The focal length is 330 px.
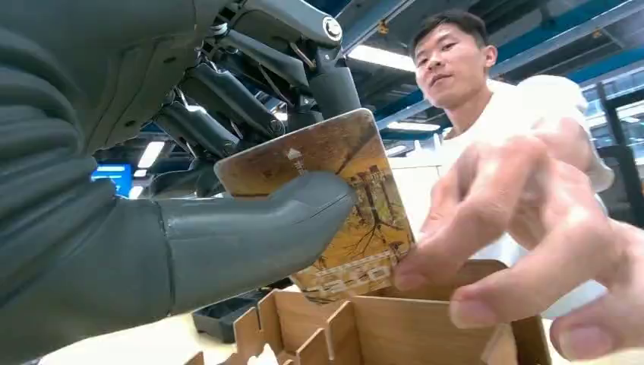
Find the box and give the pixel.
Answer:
(395, 327)

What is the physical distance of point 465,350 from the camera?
167 mm

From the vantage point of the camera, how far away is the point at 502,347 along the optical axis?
14.6cm

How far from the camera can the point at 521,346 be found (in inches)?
6.50

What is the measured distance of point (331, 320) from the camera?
0.708 ft

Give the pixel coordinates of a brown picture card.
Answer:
(357, 220)
